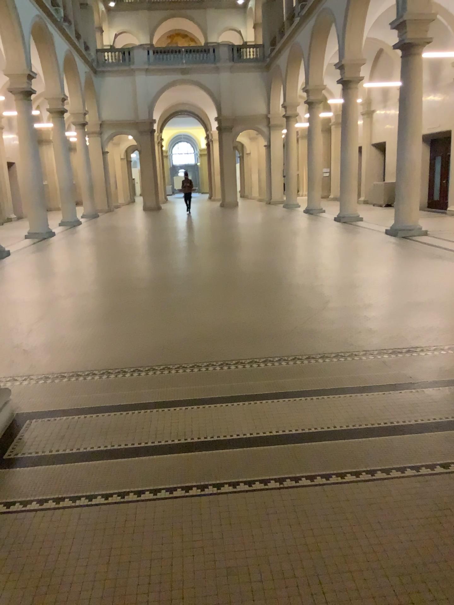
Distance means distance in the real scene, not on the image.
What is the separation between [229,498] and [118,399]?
57.5 inches

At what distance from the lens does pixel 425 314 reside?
4949mm

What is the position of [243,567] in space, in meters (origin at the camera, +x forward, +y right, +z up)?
(2.00, 0.07, -1.08)

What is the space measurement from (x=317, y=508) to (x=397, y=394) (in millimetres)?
1414

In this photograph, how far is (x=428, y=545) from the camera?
82.1 inches

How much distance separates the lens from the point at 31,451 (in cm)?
296

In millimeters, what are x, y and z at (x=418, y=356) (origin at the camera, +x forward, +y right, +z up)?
(4133, 1584, -502)

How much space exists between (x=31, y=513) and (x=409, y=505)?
5.87 feet

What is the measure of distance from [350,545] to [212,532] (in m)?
0.59

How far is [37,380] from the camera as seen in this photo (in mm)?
4031

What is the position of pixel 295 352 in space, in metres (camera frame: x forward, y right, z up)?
(4.35, 0.60, -0.49)

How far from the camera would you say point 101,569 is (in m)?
2.03

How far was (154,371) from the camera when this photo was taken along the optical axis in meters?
4.12

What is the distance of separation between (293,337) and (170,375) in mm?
1264

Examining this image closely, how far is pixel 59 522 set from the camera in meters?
2.33

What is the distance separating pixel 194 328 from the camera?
498 centimetres

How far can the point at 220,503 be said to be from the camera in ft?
7.86
